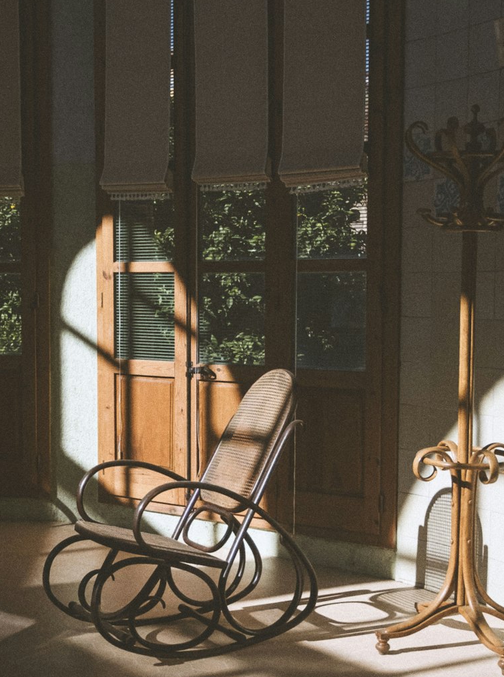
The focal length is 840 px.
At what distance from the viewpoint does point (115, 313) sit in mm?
5023

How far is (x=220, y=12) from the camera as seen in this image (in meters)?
4.57

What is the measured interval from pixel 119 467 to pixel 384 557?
1.72 meters

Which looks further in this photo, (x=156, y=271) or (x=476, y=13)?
(x=156, y=271)

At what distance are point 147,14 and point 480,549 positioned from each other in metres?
3.42

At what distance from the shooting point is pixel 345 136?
4.21 meters

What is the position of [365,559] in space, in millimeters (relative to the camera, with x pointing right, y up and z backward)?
(591, -1151, -4370)

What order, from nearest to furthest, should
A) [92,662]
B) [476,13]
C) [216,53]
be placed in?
1. [92,662]
2. [476,13]
3. [216,53]

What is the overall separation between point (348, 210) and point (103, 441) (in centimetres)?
207

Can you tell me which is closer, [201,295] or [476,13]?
[476,13]

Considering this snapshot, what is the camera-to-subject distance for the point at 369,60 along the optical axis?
4.20 meters

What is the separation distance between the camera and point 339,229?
14.2ft

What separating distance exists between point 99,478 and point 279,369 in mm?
1850

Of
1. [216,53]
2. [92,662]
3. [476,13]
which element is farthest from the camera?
[216,53]

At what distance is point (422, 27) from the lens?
4047 mm

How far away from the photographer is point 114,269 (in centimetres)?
499

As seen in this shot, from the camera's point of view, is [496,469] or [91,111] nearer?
[496,469]

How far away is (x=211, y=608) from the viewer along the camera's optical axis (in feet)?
12.2

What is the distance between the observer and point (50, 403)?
209 inches

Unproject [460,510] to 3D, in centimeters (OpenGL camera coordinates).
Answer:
(85, -70, -341)

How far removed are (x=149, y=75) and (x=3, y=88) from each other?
981 mm

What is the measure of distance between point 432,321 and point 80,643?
7.09 feet

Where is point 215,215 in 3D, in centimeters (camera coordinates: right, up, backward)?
(-20, 69, -469)
